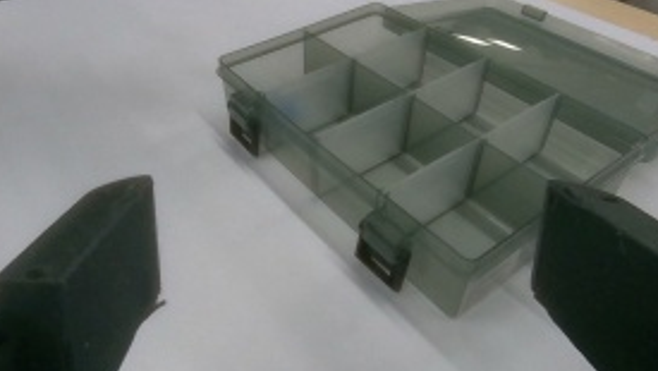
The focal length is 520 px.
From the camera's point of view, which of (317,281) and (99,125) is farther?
(99,125)

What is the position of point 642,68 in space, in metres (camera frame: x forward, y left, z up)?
(0.371, -0.217, 0.082)

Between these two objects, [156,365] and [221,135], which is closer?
[156,365]

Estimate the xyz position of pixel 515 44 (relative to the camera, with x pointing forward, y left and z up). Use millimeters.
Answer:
(398, -140, 107)

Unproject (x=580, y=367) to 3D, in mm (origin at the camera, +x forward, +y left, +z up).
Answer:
(215, -100, -72)

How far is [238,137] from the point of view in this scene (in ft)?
1.009

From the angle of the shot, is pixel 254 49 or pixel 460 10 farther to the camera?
pixel 460 10

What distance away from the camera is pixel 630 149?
0.878ft

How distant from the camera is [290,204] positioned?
276 millimetres

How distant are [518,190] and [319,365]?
122mm

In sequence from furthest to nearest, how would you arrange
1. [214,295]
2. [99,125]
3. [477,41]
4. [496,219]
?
[477,41] → [99,125] → [496,219] → [214,295]

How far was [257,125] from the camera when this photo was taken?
0.946 ft

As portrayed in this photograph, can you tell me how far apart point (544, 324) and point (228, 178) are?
172 millimetres

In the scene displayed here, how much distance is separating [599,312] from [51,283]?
76 millimetres

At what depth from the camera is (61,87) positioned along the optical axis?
359 mm

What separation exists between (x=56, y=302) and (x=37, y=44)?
421 mm

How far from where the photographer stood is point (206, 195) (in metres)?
0.280

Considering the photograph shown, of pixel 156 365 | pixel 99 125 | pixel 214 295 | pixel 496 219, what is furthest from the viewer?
pixel 99 125

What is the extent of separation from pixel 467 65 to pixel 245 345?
0.713 ft

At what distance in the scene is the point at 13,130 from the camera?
321mm

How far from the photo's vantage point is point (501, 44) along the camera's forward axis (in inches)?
15.63

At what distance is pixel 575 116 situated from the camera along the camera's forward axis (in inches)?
11.08

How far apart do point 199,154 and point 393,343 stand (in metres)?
0.159
